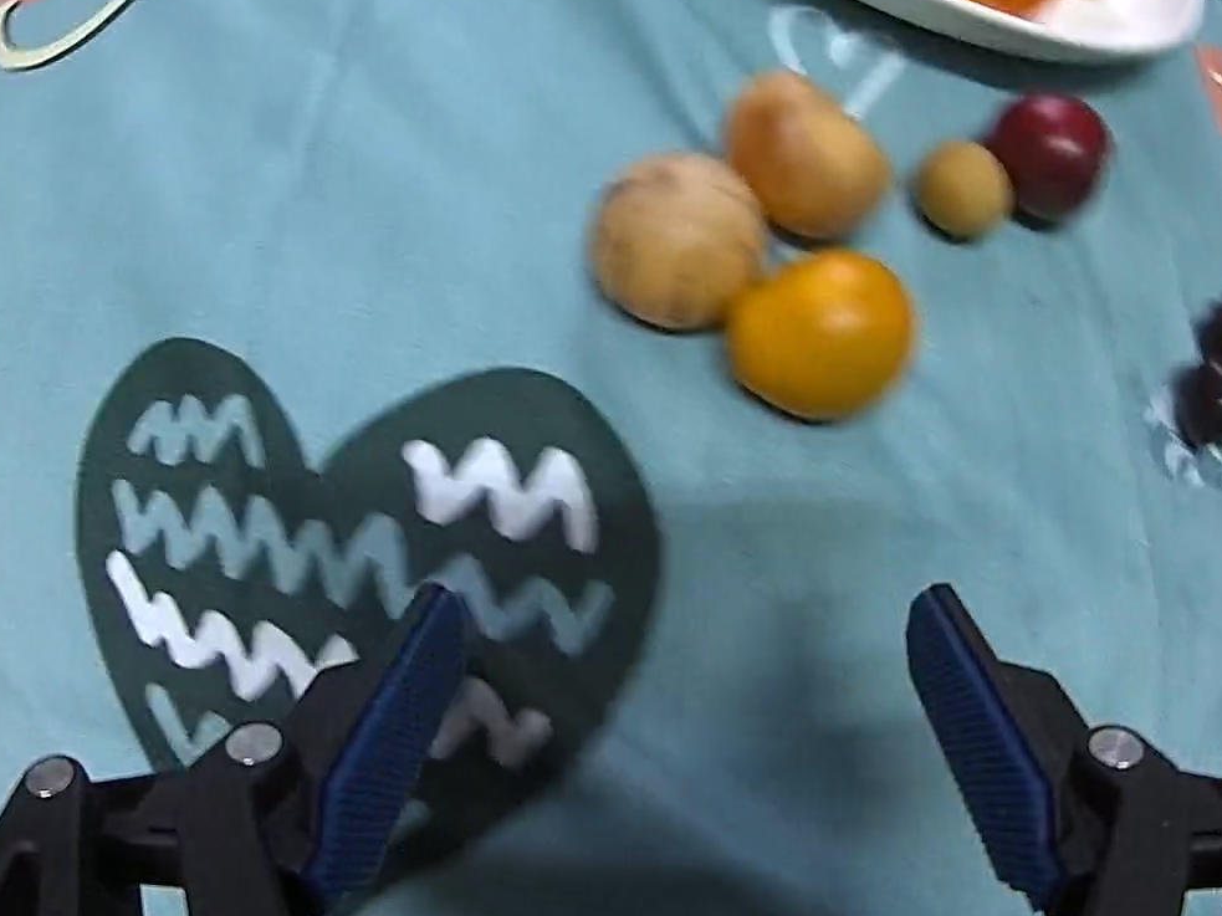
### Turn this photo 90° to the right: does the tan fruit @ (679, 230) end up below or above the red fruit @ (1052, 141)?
above

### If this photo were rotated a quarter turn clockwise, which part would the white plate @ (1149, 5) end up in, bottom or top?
bottom

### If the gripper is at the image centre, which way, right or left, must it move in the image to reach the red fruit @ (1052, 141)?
right

